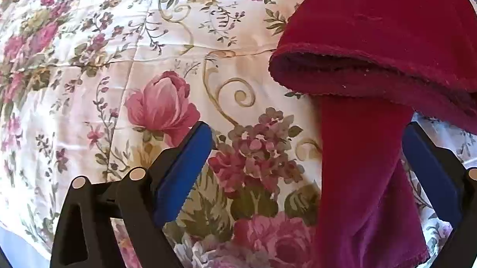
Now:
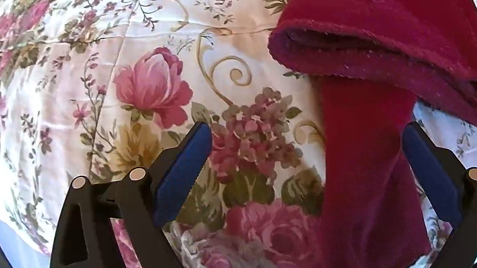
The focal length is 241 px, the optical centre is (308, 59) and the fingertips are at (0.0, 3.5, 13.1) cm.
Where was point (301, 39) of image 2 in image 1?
[301, 60]
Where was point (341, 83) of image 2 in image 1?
[339, 102]
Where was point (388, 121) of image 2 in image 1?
[385, 135]
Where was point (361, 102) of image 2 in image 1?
[359, 119]
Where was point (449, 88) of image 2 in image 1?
[446, 101]
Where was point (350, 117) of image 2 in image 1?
[348, 134]
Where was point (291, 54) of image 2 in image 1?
[291, 75]
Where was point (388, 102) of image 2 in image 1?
[385, 117]
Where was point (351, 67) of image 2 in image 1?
[348, 86]
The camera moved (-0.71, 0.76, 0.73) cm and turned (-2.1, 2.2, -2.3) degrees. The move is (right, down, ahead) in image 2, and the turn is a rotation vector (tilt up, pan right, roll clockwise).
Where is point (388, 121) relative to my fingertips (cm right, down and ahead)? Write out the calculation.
Match in image 1: (385, 135)
Lens distortion: small
With the camera's turn undone = (385, 135) rotated by (2.1, -2.2, 2.3) degrees = (371, 127)
Shift in x = 371 − 388 = -17 px
Pixels from centre = 371 − 308 = 63 px
Depth = (focal length × move right − pixels from centre × move ahead) / shift = (241 × (-0.71) − 63 × 0.73) / (-17) = (-171.11 − 45.99) / (-17) = -217.1 / (-17) = 12.8 cm
Right of the camera ≈ 4.5 cm
Down from the camera ≈ 3.5 cm
Offset = (right, down, depth) − fingertips = (4.5, 3.5, 12.8) − (0.0, 3.5, 13.1) = (4.5, 0.0, -0.3) cm
Would closing now pinch that exact spot? maybe
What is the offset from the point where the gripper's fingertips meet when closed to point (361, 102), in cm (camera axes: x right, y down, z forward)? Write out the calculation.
Match in image 1: (359, 119)
Lens distortion: small
With the camera's turn undone = (359, 119) rotated by (2.1, -2.2, 2.3) degrees = (347, 111)
Shift in x = 347 − 361 = -14 px
Pixels from centre = 347 − 308 = 39 px
Depth = (focal length × move right − pixels from centre × move ahead) / shift = (241 × (-0.71) − 39 × 0.73) / (-14) = (-171.11 − 28.47) / (-14) = -199.58 / (-14) = 14.3 cm
Right of the camera ≈ 3.3 cm
Down from the camera ≈ 2.6 cm
Offset = (right, down, depth) − fingertips = (3.3, 2.6, 14.3) − (0.0, 3.5, 13.1) = (3.3, -0.9, 1.2) cm
Would closing now pinch that exact spot? maybe
